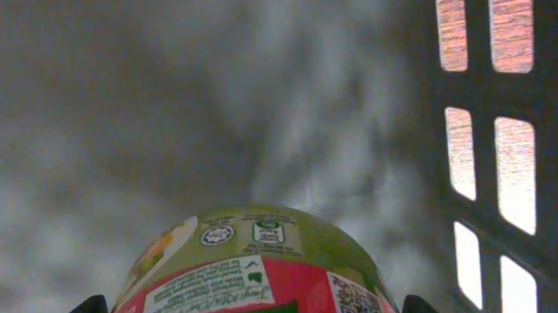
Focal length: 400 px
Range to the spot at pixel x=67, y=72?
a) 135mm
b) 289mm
a
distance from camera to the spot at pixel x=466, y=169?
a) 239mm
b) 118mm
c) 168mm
b
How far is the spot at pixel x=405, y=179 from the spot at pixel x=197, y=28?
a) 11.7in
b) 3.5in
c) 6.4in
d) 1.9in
b
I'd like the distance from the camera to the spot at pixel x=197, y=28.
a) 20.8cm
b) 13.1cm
b
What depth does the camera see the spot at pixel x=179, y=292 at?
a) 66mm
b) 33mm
a
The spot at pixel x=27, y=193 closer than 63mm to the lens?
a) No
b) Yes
a
